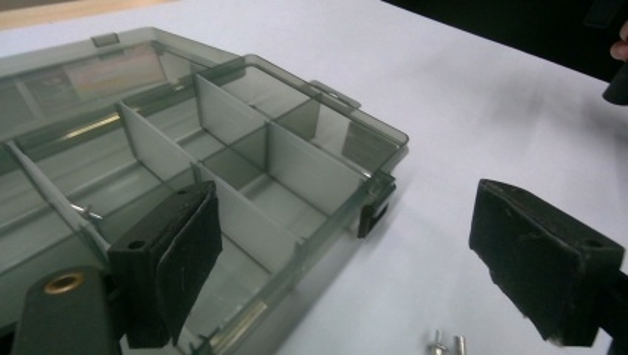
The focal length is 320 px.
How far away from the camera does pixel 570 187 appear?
24.2 centimetres

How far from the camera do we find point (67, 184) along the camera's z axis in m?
0.175

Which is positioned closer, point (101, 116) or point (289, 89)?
point (101, 116)

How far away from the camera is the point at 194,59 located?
0.901 feet

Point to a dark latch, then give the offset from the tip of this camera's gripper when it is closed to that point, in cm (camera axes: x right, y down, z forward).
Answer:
(373, 209), offset (2.0, 0.8, 4.8)

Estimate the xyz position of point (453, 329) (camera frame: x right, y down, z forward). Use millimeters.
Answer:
(67, 73, 153)

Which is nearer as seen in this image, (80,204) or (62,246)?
(62,246)

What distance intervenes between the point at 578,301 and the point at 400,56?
0.342 metres

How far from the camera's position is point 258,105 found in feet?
0.827

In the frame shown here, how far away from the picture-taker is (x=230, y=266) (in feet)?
0.515

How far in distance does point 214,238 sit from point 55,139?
0.120 m

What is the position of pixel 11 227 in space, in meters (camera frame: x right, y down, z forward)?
(-0.146, 0.024, 0.154)

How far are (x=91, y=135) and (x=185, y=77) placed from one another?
0.062 metres

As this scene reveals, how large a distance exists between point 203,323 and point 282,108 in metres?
0.152

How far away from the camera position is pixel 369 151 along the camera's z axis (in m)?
0.204

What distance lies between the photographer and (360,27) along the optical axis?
1.332 feet

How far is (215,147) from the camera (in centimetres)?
21.4

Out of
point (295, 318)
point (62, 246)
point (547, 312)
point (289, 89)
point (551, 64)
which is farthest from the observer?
point (551, 64)
